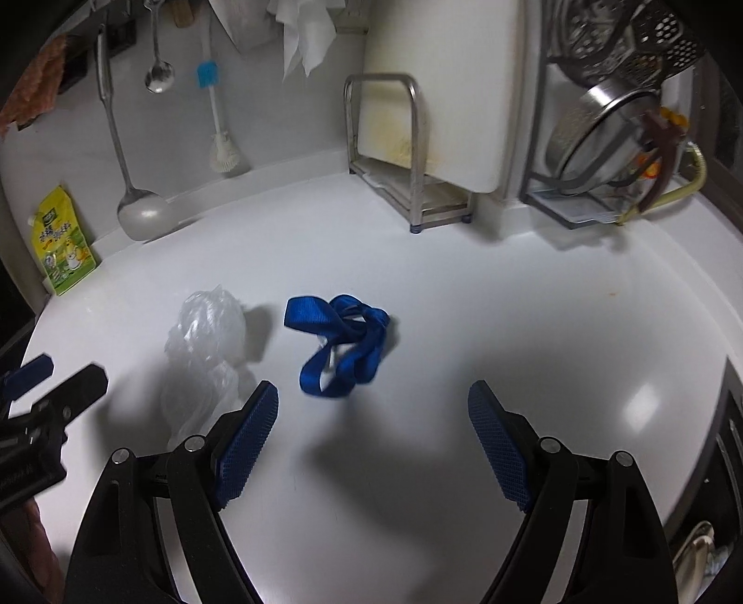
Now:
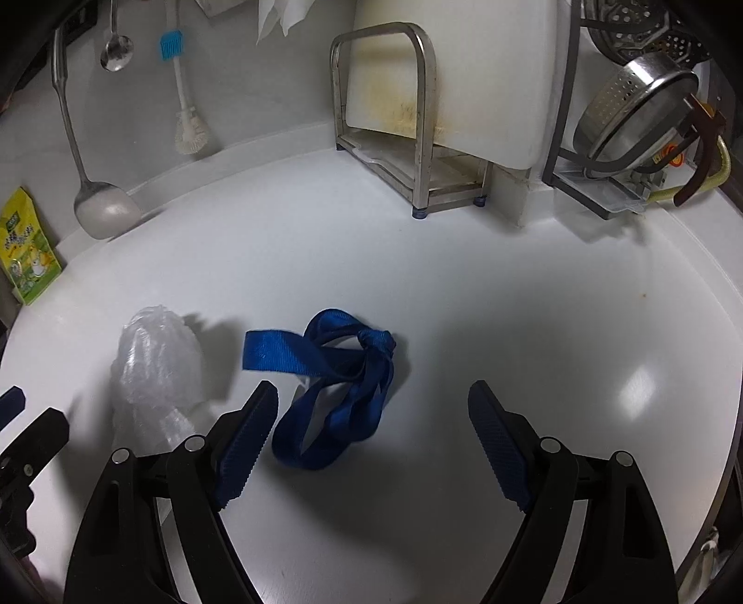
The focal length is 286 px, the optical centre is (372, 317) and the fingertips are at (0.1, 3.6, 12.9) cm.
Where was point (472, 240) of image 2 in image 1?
[458, 251]
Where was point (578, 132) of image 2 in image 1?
[547, 154]
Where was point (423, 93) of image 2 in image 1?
[416, 132]
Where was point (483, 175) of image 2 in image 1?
[468, 197]
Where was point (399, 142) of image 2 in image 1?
[400, 171]
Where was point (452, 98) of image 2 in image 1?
[438, 136]
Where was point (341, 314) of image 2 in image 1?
[351, 299]
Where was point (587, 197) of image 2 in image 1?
[554, 211]
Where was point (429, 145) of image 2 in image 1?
[421, 175]
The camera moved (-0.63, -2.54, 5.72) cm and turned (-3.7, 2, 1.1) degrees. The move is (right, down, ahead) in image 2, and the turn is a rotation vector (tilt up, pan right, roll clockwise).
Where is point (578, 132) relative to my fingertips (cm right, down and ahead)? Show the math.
Same point in image 1: (547, 154)
Lens distortion: too large to triangulate
Estimated depth ≈ 15.3 cm
Right of the camera ≈ 17.2 cm
Down from the camera ≈ -15.4 cm
Offset = (right, down, depth) − fingertips = (17.2, -15.4, 15.3) − (0.1, 3.6, 12.9) = (17.1, -19.0, 2.4) cm
Between the fingers? no
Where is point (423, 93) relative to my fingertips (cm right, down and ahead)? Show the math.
Same point in image 1: (416, 132)
Lens distortion: too large to triangulate
Estimated depth ≈ 14.9 cm
Right of the camera ≈ 3.5 cm
Down from the camera ≈ -15.3 cm
Offset = (right, down, depth) − fingertips = (3.5, -15.3, 14.9) − (0.1, 3.6, 12.9) = (3.4, -18.9, 2.0) cm
Between the fingers? no
